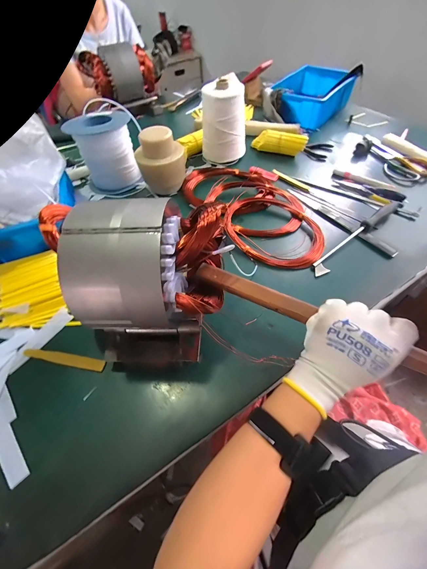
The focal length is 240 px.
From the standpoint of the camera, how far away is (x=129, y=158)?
0.62 metres

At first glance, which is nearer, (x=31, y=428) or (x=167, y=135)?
(x=31, y=428)

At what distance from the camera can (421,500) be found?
0.18 metres

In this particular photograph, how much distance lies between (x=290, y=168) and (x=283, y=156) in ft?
0.14

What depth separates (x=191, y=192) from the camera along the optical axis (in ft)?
1.86

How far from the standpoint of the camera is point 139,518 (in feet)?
2.71

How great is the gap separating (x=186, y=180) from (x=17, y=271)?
1.327 feet

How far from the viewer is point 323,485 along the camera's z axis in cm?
28.0

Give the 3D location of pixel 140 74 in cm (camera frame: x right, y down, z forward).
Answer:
(-25.6, -74.0, 84.9)

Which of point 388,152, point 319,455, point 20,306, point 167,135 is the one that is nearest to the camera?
point 319,455

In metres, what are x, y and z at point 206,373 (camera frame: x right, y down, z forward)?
(-0.010, 0.128, 0.349)

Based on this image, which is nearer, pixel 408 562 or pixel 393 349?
pixel 408 562

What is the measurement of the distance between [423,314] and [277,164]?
80.4 centimetres

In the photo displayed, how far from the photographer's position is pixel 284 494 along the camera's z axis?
0.22 m

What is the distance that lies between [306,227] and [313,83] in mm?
788

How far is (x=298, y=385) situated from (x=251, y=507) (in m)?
0.12

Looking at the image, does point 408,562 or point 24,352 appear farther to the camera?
point 24,352

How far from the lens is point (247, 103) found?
93.1 cm

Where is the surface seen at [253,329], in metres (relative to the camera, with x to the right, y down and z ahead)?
(0.063, 0.070, 0.380)

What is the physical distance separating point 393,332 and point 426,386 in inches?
43.79

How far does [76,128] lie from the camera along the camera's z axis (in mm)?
547

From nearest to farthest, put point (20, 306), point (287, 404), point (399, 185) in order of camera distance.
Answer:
1. point (287, 404)
2. point (20, 306)
3. point (399, 185)

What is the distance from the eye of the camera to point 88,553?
99.9cm
